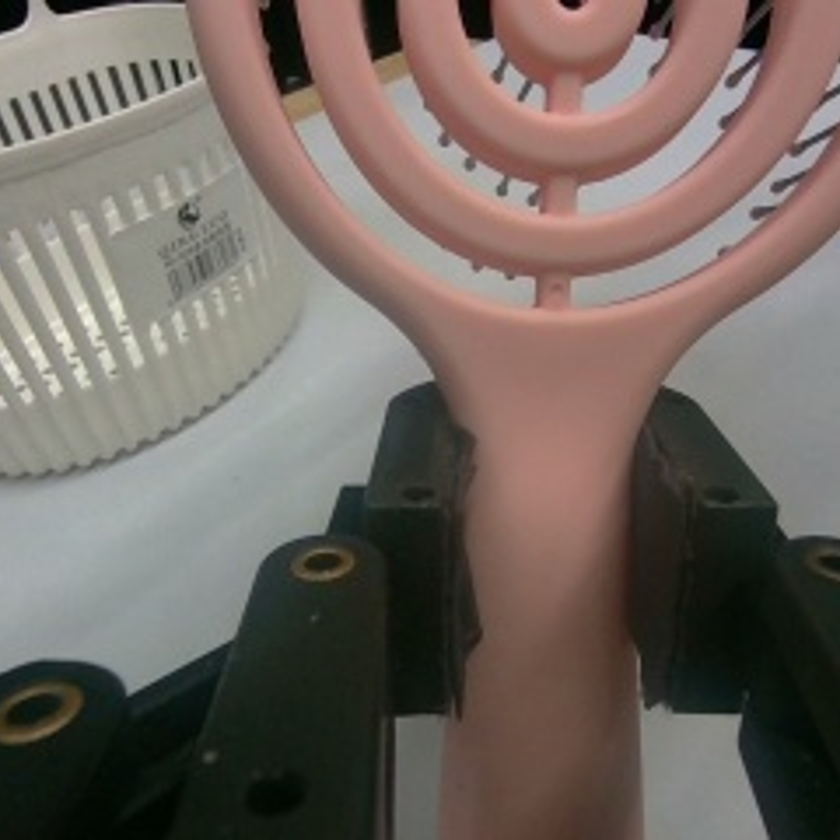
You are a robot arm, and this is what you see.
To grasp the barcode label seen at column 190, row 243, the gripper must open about 2.7 cm.
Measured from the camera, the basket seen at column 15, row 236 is 19.0 cm away.
